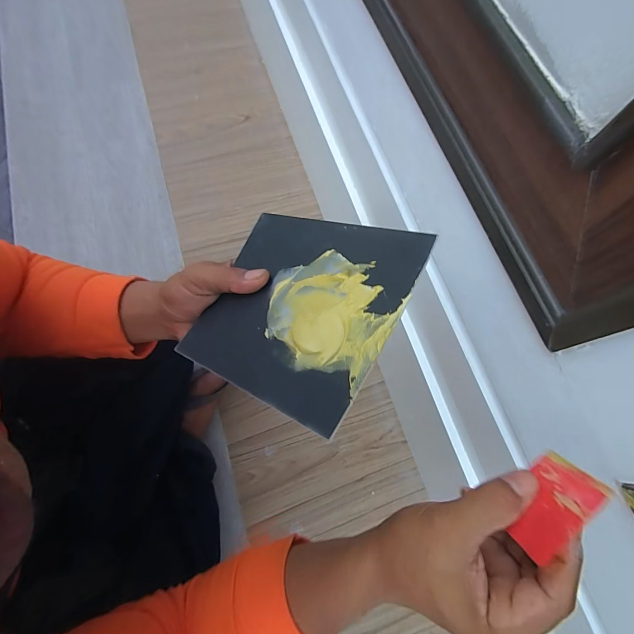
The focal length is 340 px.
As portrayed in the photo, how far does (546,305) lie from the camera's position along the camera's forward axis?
0.255 meters

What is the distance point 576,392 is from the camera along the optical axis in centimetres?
25.6

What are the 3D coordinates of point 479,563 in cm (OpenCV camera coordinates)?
(9.8, 14.8, 20.7)

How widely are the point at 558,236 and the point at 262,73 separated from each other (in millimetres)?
846

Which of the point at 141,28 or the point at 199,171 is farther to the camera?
the point at 141,28

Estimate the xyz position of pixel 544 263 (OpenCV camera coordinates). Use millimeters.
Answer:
(168, -40, 254)

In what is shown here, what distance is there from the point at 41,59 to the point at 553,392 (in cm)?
119.6

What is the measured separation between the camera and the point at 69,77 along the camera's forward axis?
31.46 inches

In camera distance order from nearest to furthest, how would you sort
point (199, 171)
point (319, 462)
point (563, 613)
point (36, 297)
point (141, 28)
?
point (563, 613) < point (36, 297) < point (319, 462) < point (199, 171) < point (141, 28)

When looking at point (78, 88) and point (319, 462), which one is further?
point (78, 88)

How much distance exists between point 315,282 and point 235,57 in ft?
2.801

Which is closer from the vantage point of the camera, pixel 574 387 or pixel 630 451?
pixel 630 451

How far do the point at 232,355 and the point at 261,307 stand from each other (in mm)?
44

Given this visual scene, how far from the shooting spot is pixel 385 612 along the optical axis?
21.48 inches

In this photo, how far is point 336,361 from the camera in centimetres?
22.6

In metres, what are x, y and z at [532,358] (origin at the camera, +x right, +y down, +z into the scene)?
(0.177, 0.034, 0.282)

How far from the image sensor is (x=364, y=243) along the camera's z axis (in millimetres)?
261

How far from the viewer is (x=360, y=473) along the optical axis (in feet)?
1.909

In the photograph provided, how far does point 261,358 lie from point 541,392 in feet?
0.760

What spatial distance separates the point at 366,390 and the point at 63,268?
0.485m

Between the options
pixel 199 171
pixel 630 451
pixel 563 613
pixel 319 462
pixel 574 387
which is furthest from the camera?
pixel 199 171

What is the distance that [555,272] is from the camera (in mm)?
247

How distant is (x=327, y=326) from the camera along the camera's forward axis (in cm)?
24.0
